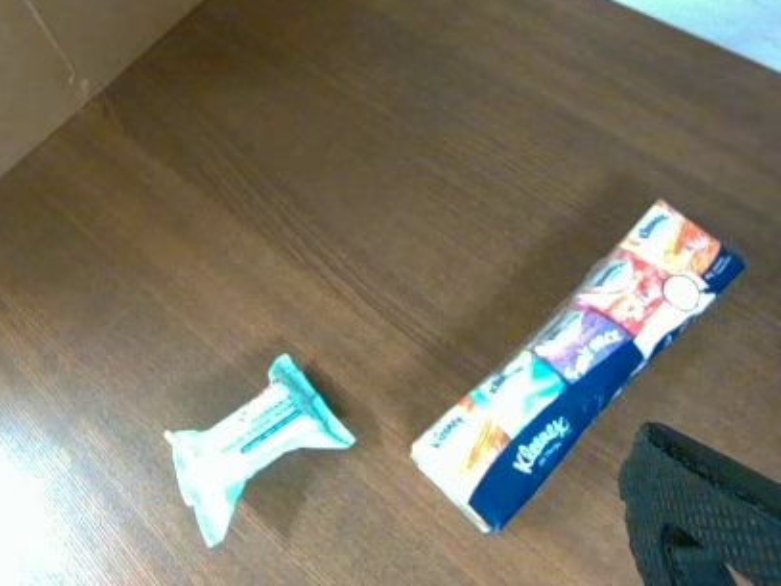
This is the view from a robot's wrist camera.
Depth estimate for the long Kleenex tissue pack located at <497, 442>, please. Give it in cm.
40.4 centimetres
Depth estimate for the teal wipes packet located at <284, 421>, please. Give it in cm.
43.7 centimetres
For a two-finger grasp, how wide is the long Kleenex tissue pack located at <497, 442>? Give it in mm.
62 millimetres
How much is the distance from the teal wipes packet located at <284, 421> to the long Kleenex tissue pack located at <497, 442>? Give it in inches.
5.7 inches
